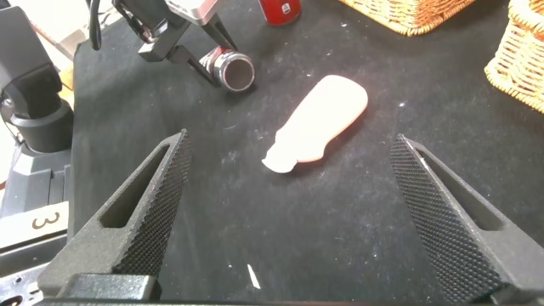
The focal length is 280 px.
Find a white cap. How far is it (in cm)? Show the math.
Location: (280, 160)
Opposite edges: (271, 168), (290, 150)
Apparent span = √((290 - 271)² + (168 - 150)²) = 26 px
True span ≈ 2.5 cm
Depth = focal length · true span / apparent span = 280 · 2.5 / 26 = 26.9 cm
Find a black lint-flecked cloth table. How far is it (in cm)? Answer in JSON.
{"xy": [341, 246], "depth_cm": 22.0}
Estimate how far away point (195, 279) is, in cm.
24.9
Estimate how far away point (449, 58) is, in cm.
28.0
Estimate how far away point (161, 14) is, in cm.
30.5
